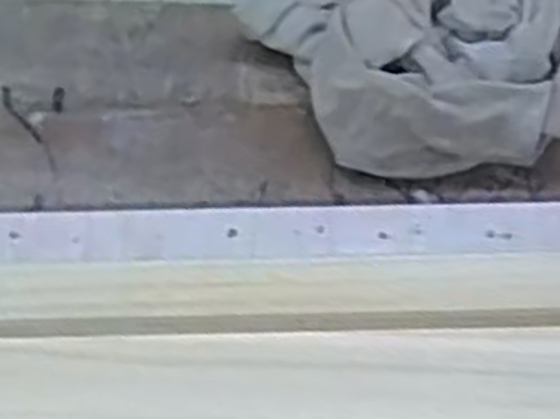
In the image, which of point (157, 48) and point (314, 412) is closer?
point (314, 412)

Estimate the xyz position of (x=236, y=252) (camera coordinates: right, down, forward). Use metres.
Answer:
(-0.020, 0.020, 0.478)

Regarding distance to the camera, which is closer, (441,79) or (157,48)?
(441,79)

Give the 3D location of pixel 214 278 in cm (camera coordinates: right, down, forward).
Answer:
(-2.9, 3.1, 47.5)

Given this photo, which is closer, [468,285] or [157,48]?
[468,285]

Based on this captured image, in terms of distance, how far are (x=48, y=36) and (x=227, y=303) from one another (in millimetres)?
177

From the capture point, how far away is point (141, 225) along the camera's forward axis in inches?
19.08

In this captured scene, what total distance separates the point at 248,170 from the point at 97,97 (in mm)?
86

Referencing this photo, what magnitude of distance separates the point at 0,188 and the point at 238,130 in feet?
0.390

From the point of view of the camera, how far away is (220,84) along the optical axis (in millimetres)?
536

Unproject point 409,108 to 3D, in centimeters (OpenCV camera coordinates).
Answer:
(5.9, -4.6, 48.5)

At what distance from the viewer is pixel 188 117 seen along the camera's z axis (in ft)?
1.733

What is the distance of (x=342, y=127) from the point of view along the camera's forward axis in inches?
19.56

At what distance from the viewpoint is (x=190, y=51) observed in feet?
1.778

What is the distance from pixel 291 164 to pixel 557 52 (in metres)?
0.140

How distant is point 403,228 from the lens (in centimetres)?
48.5

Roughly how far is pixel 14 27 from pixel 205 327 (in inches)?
7.74

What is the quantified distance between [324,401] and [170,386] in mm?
66

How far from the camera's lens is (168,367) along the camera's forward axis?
1.503ft

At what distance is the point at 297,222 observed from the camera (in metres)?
0.484

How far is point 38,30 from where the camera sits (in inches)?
21.49
